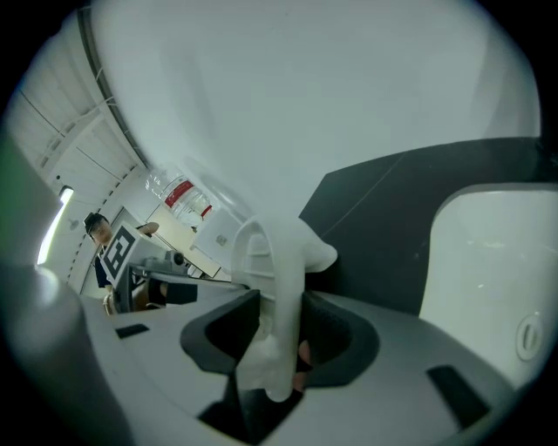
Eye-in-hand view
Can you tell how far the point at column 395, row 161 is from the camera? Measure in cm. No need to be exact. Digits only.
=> 15
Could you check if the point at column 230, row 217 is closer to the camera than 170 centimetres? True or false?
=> true
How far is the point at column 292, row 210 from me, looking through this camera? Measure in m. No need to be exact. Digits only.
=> 0.49
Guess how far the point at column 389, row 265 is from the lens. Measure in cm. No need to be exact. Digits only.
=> 9
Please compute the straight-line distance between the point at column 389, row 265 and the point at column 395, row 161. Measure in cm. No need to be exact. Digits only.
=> 16
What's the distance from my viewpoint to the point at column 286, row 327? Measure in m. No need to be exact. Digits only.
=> 0.09
